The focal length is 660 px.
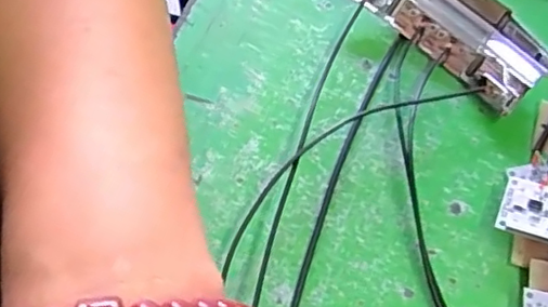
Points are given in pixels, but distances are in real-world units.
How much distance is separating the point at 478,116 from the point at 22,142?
189mm

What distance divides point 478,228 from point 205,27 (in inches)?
5.98

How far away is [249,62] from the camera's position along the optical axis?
297 mm

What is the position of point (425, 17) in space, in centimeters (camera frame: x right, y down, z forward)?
(6.8, -6.1, 29.3)

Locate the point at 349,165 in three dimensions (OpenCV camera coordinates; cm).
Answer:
(3.1, 0.5, 27.2)

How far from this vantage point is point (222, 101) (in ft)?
0.938

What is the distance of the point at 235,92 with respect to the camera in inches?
11.38

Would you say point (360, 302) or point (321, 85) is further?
point (321, 85)

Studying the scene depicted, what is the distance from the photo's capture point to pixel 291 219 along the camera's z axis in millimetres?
259

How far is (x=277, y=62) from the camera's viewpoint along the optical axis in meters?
0.296

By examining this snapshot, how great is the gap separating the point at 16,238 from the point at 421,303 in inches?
5.75

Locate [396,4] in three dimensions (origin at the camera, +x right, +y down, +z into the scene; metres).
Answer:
(0.057, -0.069, 0.300)

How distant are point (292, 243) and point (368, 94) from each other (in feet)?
0.261

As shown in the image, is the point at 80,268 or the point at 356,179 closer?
the point at 80,268

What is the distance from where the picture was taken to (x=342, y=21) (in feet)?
1.009

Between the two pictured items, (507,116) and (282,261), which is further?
(507,116)

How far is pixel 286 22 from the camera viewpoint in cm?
31.1

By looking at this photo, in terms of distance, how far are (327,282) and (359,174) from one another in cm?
4.8

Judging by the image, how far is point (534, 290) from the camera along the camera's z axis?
0.236 m

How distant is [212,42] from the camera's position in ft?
0.997

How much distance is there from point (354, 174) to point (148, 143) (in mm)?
108

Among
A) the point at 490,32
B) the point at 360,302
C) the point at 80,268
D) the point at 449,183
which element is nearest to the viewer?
the point at 80,268

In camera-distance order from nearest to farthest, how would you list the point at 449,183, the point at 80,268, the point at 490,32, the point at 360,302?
the point at 80,268
the point at 360,302
the point at 449,183
the point at 490,32
